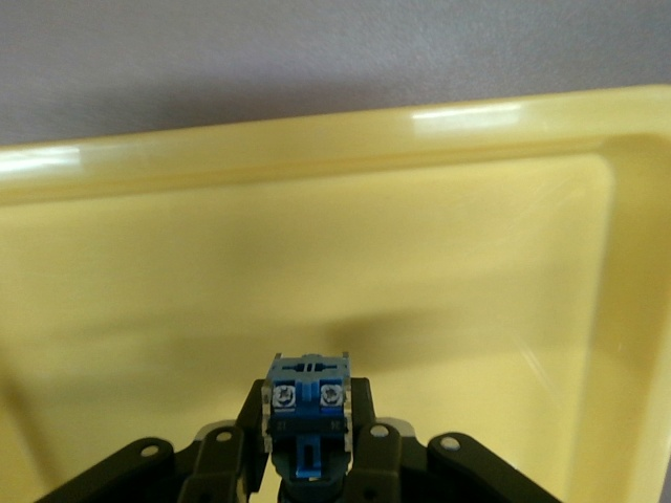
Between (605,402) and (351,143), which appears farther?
(605,402)

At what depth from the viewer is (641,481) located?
18.6 cm

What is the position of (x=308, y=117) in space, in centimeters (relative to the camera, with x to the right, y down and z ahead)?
(-1.0, -4.7, 13.9)

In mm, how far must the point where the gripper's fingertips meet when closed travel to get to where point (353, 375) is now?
38

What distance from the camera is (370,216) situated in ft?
0.558

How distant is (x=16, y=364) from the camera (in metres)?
0.194

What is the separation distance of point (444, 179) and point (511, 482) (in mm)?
110

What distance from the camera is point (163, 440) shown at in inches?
4.49

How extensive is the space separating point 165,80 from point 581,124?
0.149 metres

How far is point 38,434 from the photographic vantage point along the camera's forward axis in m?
0.209

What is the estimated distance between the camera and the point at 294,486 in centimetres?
13.1

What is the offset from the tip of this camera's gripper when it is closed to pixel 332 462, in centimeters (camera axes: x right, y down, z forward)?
(0.9, 0.8, -3.3)

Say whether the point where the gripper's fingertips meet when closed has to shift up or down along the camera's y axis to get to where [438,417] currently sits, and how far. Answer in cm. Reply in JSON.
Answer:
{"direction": "down", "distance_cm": 2.4}

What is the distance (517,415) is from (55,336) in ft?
0.755

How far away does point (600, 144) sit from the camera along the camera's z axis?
14.8cm

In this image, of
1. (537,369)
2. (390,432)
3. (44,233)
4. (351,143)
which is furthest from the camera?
(537,369)

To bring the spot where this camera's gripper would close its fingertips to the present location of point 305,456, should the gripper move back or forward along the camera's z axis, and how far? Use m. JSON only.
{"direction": "back", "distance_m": 0.034}

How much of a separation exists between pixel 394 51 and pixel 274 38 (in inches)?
1.72

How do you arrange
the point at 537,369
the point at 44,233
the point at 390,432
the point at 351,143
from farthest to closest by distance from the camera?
the point at 537,369 → the point at 44,233 → the point at 351,143 → the point at 390,432

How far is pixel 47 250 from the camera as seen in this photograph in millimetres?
175

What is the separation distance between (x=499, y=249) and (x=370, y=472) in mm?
116

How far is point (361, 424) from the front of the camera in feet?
0.408

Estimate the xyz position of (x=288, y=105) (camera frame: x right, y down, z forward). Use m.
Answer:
(-0.019, -0.056, 0.153)

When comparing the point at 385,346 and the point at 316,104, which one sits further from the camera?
the point at 385,346

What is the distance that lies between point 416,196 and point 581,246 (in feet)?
0.250

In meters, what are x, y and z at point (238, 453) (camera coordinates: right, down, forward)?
(-0.027, 0.054, 0.109)

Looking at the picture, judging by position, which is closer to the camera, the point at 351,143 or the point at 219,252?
the point at 351,143
